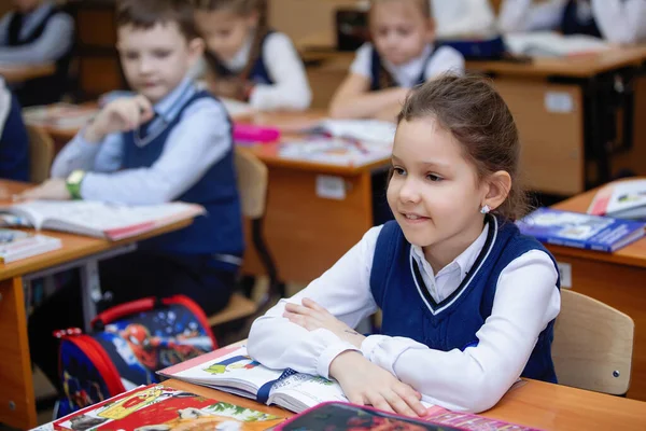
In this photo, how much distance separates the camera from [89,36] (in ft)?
27.0

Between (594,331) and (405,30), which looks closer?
(594,331)

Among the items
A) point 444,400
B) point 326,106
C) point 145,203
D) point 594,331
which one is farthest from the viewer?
point 326,106

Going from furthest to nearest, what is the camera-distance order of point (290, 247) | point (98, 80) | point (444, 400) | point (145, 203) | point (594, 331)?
1. point (98, 80)
2. point (290, 247)
3. point (145, 203)
4. point (594, 331)
5. point (444, 400)

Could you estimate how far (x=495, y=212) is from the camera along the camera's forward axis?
1641 mm

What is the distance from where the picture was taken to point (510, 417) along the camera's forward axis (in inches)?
53.5

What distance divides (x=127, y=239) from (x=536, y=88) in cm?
272

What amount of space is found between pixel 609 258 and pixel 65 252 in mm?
1246

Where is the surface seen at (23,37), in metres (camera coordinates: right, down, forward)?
(-2.08, -1.24, 6.58)

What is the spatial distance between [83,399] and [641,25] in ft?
12.7

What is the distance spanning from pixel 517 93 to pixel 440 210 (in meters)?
3.21

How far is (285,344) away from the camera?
1.50m

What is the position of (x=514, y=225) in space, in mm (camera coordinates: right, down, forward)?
(330, 18, 1636)

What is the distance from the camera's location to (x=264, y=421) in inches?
51.3

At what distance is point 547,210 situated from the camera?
2.37 m

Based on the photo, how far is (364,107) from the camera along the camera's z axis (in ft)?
12.3

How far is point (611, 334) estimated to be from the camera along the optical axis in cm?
164

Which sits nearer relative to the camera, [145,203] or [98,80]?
[145,203]

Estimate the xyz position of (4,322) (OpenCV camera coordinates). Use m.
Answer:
(-0.73, 0.25, 2.19)

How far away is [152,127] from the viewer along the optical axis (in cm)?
286

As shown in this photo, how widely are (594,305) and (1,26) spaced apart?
5849mm

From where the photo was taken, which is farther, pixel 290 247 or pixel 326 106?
pixel 326 106

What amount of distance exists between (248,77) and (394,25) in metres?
0.84
